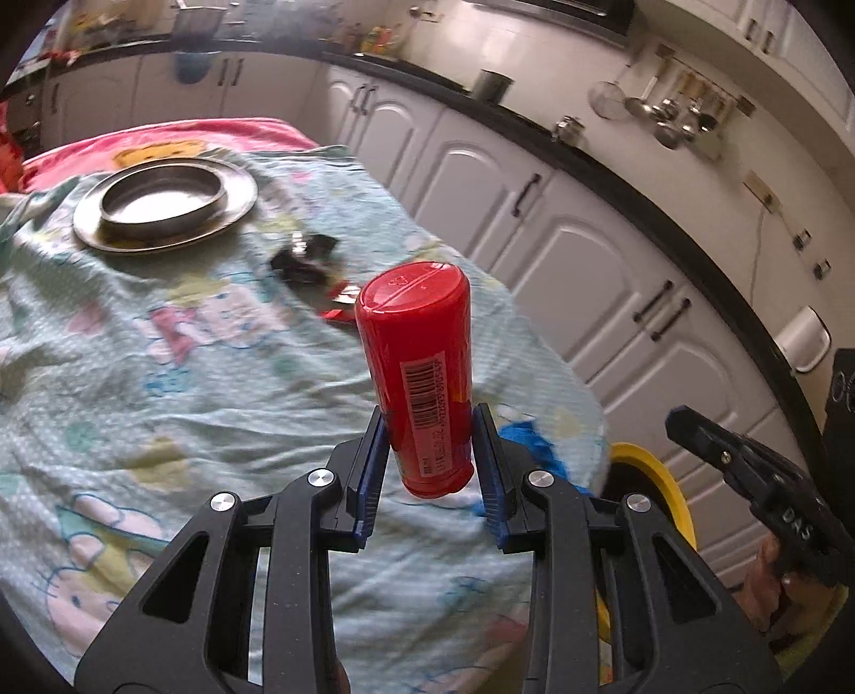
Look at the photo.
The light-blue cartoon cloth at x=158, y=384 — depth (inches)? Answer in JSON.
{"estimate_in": 5.4}

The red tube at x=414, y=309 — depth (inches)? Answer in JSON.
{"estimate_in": 3.0}

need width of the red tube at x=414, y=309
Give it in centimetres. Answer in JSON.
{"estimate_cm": 2.8}

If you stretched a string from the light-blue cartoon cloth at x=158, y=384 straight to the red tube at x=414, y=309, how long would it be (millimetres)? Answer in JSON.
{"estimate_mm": 161}

